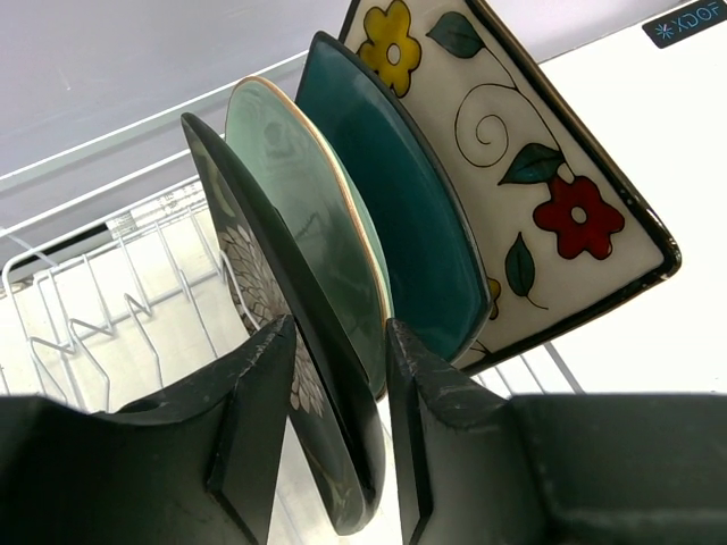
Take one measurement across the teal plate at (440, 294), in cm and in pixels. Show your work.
True span ≈ 16.7 cm
Edges: (322, 32), (469, 346)
Span in the image = sqrt((469 - 322)^2 + (346 - 32)^2) = 347 px
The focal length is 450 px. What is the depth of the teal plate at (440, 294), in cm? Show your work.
Depth = focal length * true span / span in the image = 450 * 16.7 / 347 = 21.7 cm
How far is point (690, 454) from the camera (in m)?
0.031
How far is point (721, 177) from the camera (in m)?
0.421
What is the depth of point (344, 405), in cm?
13.7
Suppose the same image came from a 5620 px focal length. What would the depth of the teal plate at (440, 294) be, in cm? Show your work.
Depth = focal length * true span / span in the image = 5620 * 16.7 / 347 = 270.5 cm
